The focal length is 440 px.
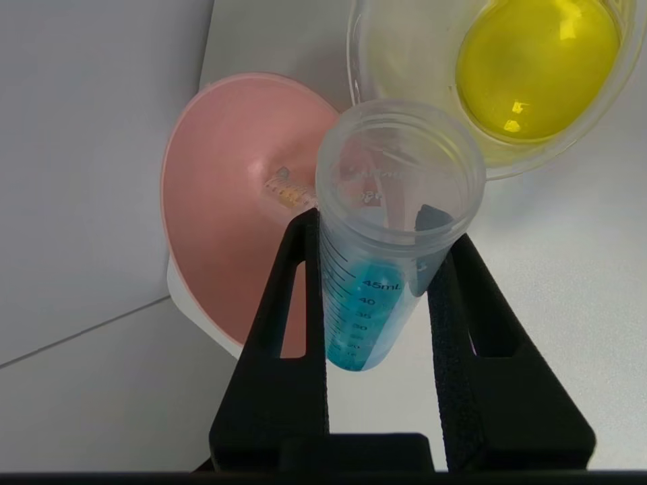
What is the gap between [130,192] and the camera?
1.068ft

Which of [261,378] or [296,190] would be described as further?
[296,190]

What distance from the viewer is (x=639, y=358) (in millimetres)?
213

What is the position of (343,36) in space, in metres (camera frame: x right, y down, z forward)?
(0.012, -0.123, 0.256)

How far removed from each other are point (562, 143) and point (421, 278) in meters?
0.15

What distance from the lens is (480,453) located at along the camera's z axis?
66mm

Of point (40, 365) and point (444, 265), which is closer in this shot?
point (444, 265)

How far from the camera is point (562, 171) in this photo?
0.21 m

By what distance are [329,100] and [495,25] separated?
0.10 meters

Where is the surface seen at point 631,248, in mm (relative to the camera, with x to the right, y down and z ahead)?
(148, 3, 203)

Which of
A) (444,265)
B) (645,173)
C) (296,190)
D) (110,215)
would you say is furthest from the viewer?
(110,215)

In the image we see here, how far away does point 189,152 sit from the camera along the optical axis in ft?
0.83

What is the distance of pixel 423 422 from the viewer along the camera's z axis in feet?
0.98

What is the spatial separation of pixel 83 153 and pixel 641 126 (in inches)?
12.22

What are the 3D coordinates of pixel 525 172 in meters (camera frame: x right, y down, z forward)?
(0.105, -0.036, 0.222)

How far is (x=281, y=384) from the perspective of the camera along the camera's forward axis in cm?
7.6

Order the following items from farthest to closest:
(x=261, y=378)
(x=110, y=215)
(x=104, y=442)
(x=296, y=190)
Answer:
(x=104, y=442) > (x=110, y=215) > (x=296, y=190) > (x=261, y=378)

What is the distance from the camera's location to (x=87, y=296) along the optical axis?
0.34 meters

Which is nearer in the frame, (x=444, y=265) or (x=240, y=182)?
(x=444, y=265)

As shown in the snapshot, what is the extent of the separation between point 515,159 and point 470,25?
0.07m

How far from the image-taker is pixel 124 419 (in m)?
0.47

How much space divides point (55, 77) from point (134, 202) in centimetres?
11.0

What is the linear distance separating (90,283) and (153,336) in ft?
0.39
